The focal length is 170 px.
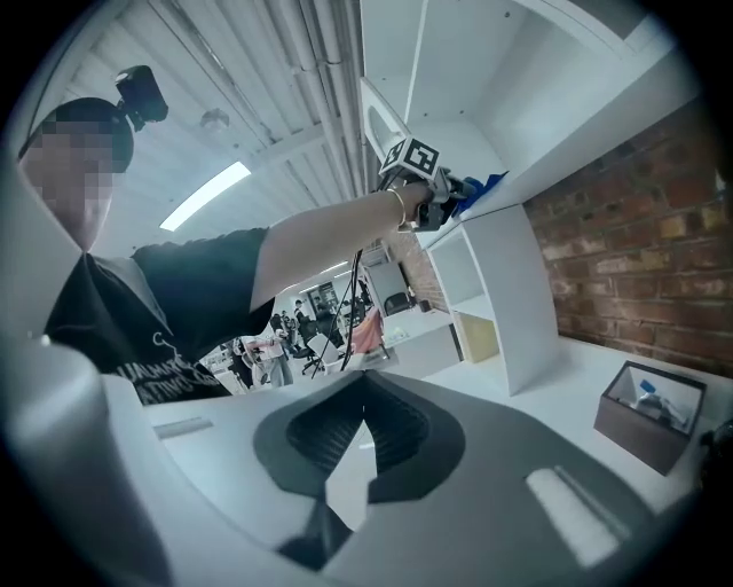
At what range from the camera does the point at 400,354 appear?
132.1cm

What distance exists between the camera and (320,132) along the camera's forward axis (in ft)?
4.334

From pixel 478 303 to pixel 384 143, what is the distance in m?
0.723

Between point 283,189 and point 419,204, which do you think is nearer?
point 419,204

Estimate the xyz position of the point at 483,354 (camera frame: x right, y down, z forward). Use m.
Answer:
(0.457, 0.250, 0.580)

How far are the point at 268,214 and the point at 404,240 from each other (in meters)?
2.237

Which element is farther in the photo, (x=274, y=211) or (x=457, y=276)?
(x=274, y=211)

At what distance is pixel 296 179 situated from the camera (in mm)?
2010

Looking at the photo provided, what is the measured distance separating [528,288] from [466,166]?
36.6 cm

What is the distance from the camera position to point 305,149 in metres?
1.407

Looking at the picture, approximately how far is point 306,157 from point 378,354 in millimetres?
2945

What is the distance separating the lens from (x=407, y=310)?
245.0 centimetres

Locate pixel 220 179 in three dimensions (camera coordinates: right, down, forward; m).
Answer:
(-1.256, -0.957, 1.069)

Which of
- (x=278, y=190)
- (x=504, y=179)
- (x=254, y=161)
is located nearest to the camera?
(x=504, y=179)

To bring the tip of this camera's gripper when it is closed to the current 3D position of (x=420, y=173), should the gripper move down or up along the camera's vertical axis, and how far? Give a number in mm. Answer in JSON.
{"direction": "up", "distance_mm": 239}

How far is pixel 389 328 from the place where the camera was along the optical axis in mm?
1762

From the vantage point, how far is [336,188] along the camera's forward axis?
8.380 ft

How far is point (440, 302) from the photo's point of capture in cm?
162.2

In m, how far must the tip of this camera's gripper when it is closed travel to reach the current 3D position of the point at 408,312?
2.229

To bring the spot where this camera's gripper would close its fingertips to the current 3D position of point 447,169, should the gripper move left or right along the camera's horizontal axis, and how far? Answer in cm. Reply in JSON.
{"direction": "right", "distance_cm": 14.4}

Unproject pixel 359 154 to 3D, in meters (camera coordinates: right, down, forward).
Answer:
(-0.080, -1.408, 1.517)

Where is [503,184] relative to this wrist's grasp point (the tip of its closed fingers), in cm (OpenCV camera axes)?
(22.4, -22.3, 10.1)

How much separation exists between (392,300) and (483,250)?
235.0cm

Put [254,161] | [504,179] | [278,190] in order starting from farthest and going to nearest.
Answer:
1. [278,190]
2. [254,161]
3. [504,179]

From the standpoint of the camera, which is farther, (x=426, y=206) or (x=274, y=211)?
(x=274, y=211)

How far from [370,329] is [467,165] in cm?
253.9

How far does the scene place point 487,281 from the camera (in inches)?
14.61
